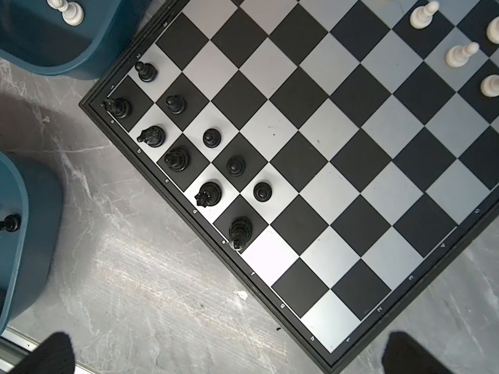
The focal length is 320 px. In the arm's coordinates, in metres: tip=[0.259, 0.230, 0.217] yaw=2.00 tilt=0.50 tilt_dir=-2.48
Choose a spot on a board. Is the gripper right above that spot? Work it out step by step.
Board: pixel (325, 146)
Going straight down, the gripper lands at: (250, 233)
Offset right in the image: about 0.063 m
Offset up in the image: about 0.068 m
Image right, in the arm's axes = (cos(yaw), sin(yaw)) = (cos(2.00), sin(2.00)) = (-0.416, 0.909)
Image up, in the arm's axes = (-sin(yaw), cos(yaw)) = (-0.909, -0.416)
Move = offset right * image right + offset up * image up = 0.063 * (-0.416, 0.909) + 0.068 * (-0.909, -0.416) = (-0.088, 0.029) m
New position = tip + move = (0.259, 0.230) + (-0.088, 0.029) = (0.171, 0.259) m
Distance to move = sqrt((-0.088)^2 + 0.029^2) = 0.093 m
Lined up (within 0.02 m)? 0.093 >= 0.02, so no
